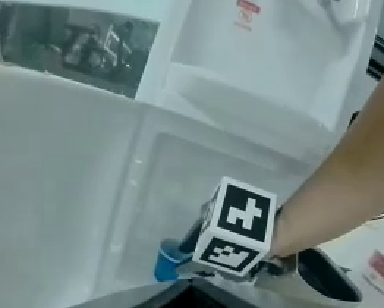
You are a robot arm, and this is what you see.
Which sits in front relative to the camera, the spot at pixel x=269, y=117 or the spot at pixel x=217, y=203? The spot at pixel x=217, y=203
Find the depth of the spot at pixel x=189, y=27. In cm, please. Around 27.5 cm
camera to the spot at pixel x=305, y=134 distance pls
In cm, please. Around 28.2 cm
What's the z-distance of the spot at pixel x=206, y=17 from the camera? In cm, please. Around 28.2 cm
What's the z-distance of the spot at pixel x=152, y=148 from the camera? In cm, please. Around 33.6 cm
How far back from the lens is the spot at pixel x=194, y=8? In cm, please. Around 26.8 cm
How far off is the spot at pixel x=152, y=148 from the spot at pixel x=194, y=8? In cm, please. Around 20.6 cm
